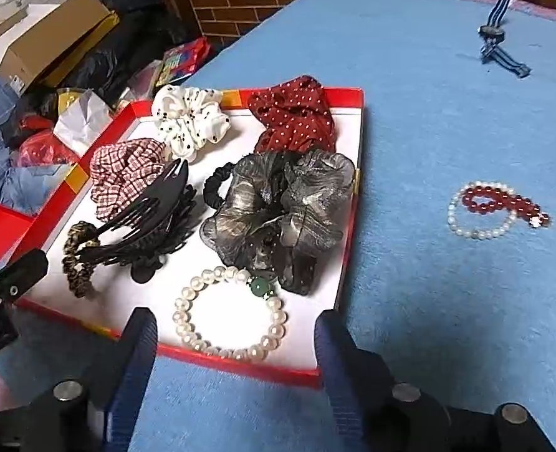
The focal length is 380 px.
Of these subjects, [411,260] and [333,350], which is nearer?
[333,350]

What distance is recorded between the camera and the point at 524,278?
211mm

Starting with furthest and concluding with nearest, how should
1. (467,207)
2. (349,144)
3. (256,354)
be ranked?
(349,144)
(467,207)
(256,354)

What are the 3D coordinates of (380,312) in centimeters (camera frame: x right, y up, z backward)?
(6.2, -5.2, -22.1)

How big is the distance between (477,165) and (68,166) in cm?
92.9

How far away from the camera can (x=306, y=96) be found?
0.307 metres

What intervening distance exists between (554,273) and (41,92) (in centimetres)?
123.6

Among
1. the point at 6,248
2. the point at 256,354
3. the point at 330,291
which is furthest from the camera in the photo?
the point at 6,248

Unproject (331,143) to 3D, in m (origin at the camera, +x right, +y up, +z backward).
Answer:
(0.046, 0.068, -0.312)

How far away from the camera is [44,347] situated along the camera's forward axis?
9.34 inches

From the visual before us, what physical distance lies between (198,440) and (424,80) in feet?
1.321

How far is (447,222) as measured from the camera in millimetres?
254

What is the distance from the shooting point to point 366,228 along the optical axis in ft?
0.875

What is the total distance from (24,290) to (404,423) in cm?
19.4

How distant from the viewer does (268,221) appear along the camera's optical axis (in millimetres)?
242

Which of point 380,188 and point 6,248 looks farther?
point 6,248

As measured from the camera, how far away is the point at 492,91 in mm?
354

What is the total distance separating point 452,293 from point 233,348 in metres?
0.138

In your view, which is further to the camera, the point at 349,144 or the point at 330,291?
the point at 349,144

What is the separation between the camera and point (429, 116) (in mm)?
341

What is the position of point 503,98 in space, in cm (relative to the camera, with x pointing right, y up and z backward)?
(24.4, 13.2, -34.2)

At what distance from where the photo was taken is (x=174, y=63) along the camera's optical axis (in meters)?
1.111

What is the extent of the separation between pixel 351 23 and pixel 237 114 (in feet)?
0.978
